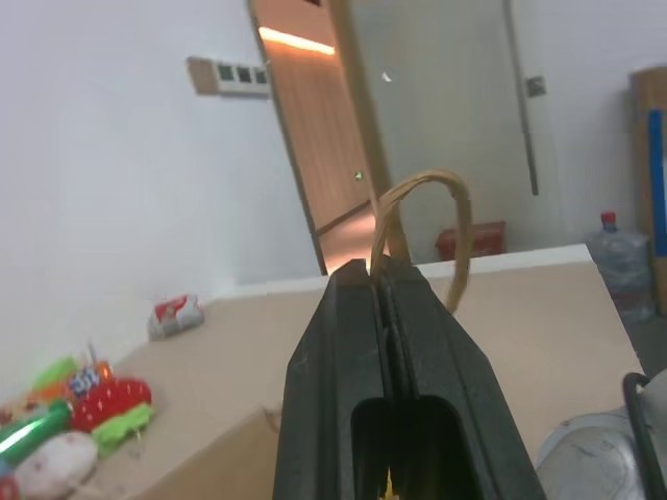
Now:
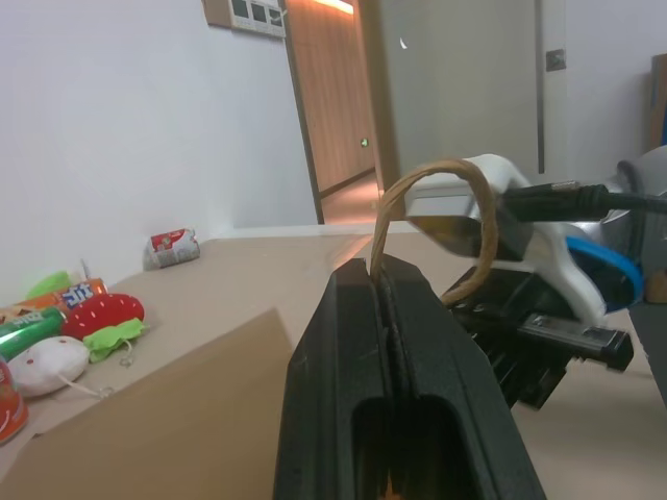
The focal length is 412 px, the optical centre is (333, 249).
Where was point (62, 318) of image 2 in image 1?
[68, 410]
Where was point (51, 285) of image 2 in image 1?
[57, 372]
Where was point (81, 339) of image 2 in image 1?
[89, 432]
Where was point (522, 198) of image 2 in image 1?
moved
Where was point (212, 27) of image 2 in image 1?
[200, 94]
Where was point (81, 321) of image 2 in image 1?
[89, 412]
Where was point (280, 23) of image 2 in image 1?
[265, 80]
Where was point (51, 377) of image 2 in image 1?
[60, 483]
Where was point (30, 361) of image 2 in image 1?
[38, 467]
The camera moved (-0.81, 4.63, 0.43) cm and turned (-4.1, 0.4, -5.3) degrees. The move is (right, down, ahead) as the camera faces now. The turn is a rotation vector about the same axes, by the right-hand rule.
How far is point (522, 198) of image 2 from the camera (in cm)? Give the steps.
In image 1: it moved, so can't triangulate
Estimated depth: about 14.7 cm
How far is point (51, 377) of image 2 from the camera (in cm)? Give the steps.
In image 1: (60, 483)
Lens distortion: too large to triangulate
Estimated depth: about 40.0 cm
